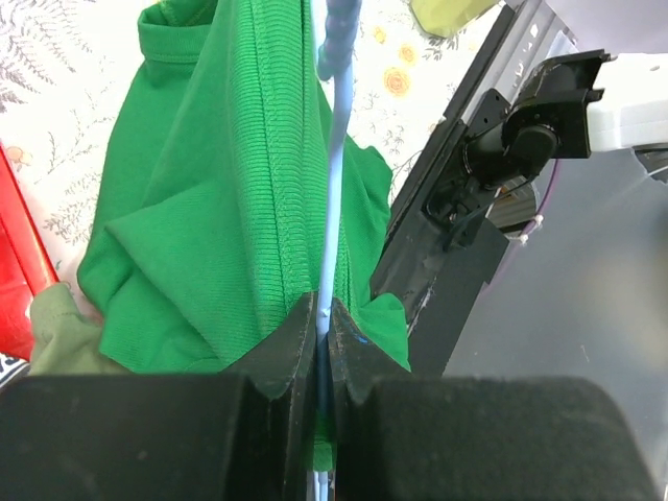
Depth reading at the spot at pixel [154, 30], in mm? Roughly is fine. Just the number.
286
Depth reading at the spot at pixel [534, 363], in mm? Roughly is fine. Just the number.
460
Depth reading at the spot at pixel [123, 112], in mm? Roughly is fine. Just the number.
302
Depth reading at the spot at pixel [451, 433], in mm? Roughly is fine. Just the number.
31
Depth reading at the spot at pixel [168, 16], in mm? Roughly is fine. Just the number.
291
